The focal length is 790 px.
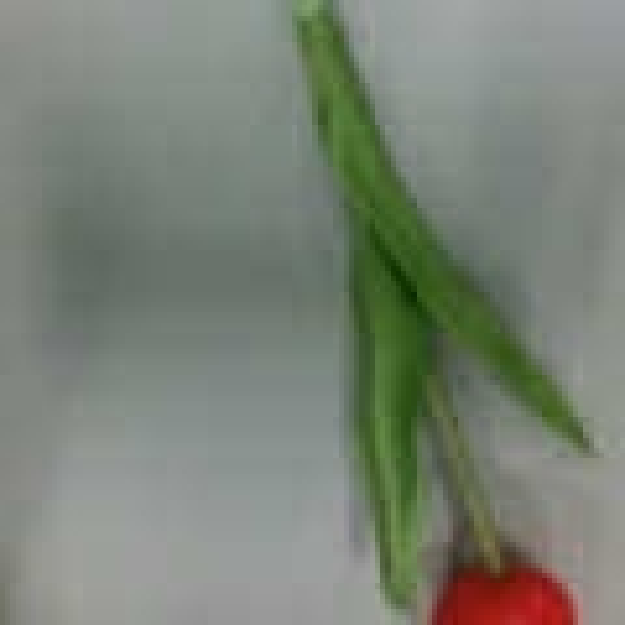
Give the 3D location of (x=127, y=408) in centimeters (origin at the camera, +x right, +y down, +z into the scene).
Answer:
(-4.9, 1.7, 18.4)

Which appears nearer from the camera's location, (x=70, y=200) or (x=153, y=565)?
(x=70, y=200)

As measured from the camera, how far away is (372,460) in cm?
17.0

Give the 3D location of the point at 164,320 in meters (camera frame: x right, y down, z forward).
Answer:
(-0.039, -0.004, 0.177)

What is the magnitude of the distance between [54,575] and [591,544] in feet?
0.44

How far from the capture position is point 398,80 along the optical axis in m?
0.16

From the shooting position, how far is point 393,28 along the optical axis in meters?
0.16

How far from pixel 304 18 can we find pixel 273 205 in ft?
0.12

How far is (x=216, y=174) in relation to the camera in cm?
16.5

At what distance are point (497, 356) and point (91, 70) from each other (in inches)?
3.99

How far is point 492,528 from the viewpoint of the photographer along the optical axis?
7.66 inches

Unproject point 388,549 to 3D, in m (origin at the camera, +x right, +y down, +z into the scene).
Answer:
(0.011, 0.046, 0.172)

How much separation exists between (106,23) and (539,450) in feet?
0.43

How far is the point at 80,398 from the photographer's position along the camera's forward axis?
7.23 inches

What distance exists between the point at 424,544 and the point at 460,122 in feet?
0.34

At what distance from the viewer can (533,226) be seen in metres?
0.17

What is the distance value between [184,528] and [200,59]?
110 mm

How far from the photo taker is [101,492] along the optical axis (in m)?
0.19

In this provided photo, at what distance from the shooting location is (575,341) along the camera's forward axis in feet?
0.58

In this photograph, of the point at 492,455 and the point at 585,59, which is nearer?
the point at 585,59

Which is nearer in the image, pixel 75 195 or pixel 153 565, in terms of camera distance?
pixel 75 195
